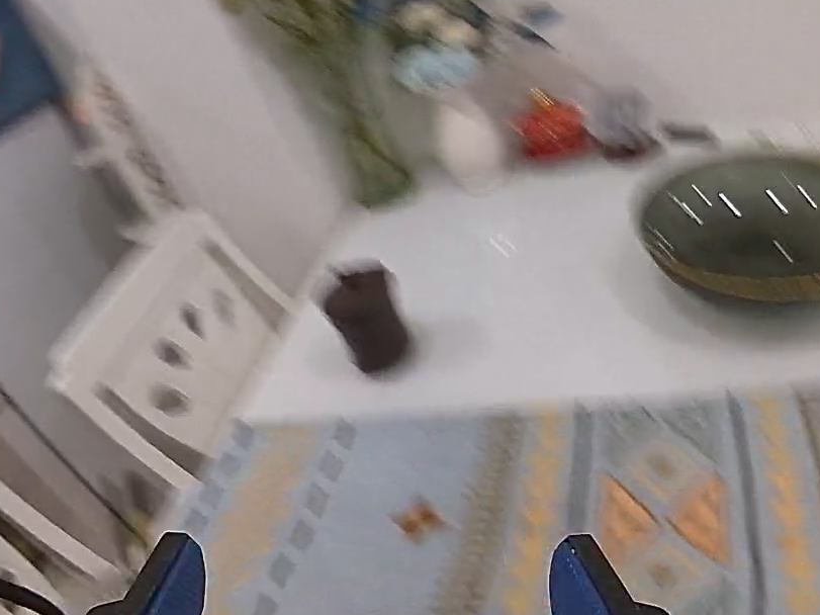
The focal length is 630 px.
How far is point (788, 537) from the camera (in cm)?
33.3
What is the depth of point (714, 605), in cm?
32.0
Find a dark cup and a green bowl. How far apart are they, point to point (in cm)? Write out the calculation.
Dark cup: pixel (369, 316), depth ~ 58.1 cm
Green bowl: pixel (763, 234), depth ~ 52.5 cm
Gap in the image plane ~ 40.7 cm
Depth gap = 58.1 - 52.5 = 5.6 cm
Total distance = sqrt(gap in the image plane**2 + depth gap**2) = sqrt(40.7**2 + 5.6**2) = 41.1 cm
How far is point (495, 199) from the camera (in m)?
0.83
